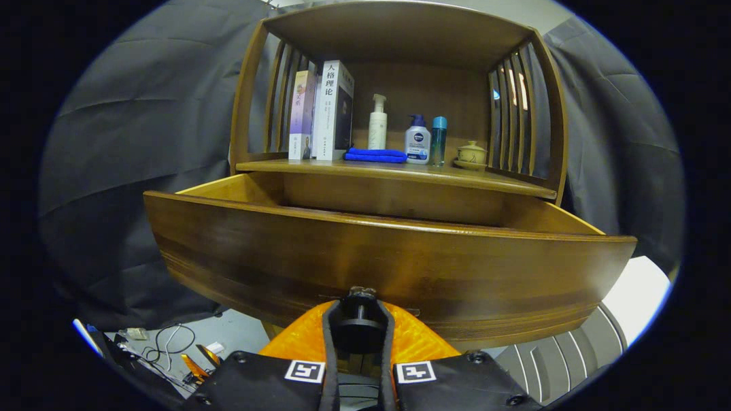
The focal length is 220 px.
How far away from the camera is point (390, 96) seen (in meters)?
0.583

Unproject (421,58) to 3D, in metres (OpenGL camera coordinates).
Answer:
(0.164, 0.494, -0.495)

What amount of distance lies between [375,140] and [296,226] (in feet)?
1.435

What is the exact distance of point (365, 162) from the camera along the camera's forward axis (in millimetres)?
411

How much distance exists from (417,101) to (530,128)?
1.162 feet

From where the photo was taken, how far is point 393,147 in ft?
2.026

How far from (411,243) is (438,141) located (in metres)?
0.456

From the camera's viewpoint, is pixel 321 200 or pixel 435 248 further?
pixel 321 200

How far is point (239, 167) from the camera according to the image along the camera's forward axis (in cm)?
33.7

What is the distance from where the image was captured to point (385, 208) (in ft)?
1.418

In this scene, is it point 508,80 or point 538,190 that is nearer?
point 538,190

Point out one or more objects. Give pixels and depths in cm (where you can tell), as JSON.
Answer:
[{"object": "knob", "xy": [359, 315]}, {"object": "cloth", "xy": [375, 155], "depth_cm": 47.3}, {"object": "surface stand books", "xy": [321, 111], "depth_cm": 42.4}, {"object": "drawer", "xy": [392, 267], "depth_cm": 13.4}]

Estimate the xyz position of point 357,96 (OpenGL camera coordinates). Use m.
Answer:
(-0.024, 0.374, -0.596)

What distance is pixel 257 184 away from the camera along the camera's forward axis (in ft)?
1.215

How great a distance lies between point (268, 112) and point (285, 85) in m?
0.106

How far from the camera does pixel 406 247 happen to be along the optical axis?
0.420ft

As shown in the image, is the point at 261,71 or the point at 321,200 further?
the point at 261,71

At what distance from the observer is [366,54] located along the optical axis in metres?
0.498
